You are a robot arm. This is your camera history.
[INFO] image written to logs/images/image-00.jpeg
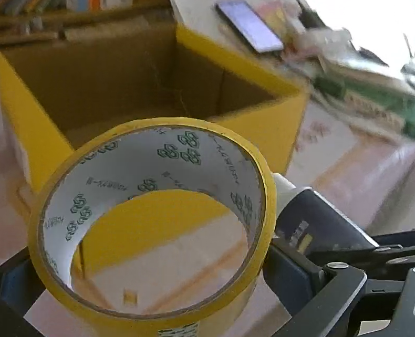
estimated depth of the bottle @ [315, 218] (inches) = 7.8
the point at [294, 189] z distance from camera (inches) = 8.3
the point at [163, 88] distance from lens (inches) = 20.6
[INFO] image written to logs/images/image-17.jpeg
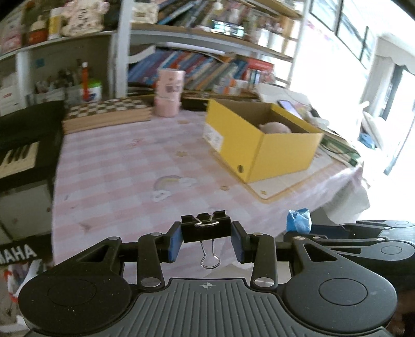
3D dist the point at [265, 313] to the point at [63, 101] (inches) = 30.8
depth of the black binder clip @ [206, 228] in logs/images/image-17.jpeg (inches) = 5.5
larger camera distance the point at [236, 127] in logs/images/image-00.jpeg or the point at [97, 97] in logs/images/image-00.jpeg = point at [97, 97] in logs/images/image-00.jpeg
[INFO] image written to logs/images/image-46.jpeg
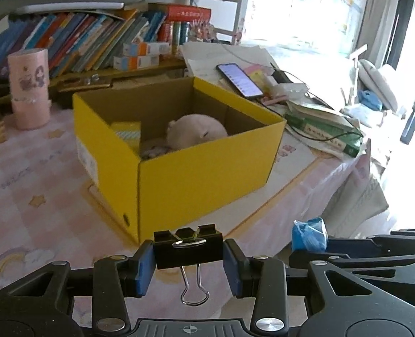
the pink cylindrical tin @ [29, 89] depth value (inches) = 17.3
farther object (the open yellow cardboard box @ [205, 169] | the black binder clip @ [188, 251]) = open yellow cardboard box
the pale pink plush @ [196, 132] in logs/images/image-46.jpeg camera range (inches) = 14.4
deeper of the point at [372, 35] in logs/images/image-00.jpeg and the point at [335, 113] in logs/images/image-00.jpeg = point at [372, 35] in logs/images/image-00.jpeg
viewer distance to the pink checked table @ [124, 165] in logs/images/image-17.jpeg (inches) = 15.2
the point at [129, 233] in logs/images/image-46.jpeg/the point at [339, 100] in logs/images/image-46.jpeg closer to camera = point at [129, 233] in logs/images/image-46.jpeg
